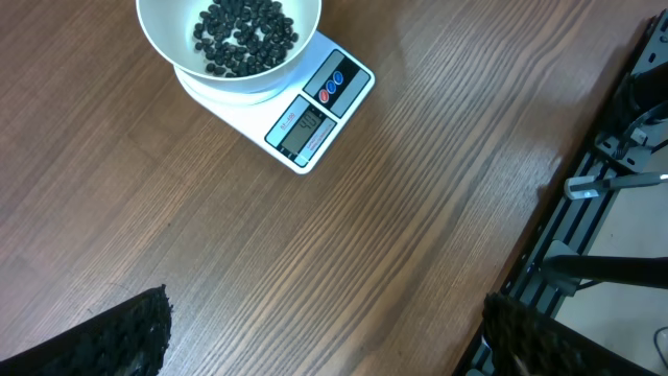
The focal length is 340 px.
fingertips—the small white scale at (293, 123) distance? 12 inches
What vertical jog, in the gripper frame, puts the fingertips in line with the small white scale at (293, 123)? down by 1 inch
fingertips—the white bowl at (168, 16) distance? 14 inches
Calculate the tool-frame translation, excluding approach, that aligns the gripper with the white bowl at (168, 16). left by 7 inches, up by 3 inches
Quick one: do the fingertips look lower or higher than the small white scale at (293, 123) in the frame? lower
